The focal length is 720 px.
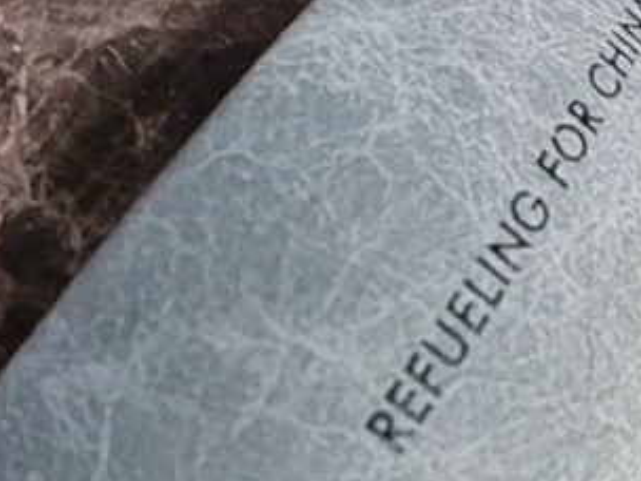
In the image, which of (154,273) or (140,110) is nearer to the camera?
(154,273)

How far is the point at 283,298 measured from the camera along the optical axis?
0.068 metres

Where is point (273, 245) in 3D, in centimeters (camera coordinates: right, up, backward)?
(-0.5, -0.1, -6.9)

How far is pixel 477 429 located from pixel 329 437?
0.015 m

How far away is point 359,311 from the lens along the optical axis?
0.069 metres

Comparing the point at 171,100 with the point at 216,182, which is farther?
the point at 171,100

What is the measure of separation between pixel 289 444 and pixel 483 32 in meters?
0.049

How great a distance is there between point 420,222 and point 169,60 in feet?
0.182

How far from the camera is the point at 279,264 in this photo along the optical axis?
6.9cm

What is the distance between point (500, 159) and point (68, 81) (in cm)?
6.6

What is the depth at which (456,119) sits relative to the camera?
7.6 cm

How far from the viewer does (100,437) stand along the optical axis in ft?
0.205

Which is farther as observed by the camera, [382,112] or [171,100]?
[171,100]

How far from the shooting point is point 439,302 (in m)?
0.071

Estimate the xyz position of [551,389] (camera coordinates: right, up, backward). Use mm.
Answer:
(24, -15, -71)

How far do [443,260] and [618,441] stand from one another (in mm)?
27

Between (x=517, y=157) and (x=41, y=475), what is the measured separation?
5.8 cm

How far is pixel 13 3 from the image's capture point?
106mm

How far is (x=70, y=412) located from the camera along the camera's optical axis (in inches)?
2.46

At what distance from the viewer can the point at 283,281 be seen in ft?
0.225

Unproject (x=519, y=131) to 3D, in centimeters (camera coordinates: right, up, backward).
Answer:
(2.2, 1.2, -7.7)
